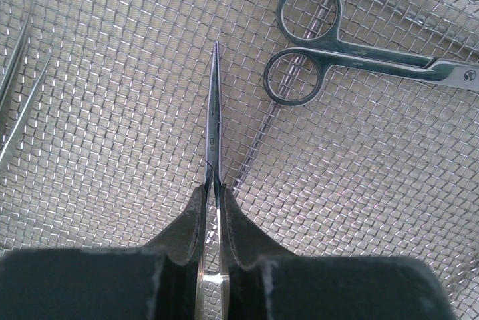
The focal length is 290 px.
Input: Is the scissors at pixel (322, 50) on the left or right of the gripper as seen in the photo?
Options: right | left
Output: right
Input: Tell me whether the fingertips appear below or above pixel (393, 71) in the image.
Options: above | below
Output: below
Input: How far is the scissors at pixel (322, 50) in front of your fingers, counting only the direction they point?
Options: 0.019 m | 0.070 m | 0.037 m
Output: 0.037 m
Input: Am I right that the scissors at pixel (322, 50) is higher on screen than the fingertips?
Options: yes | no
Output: yes
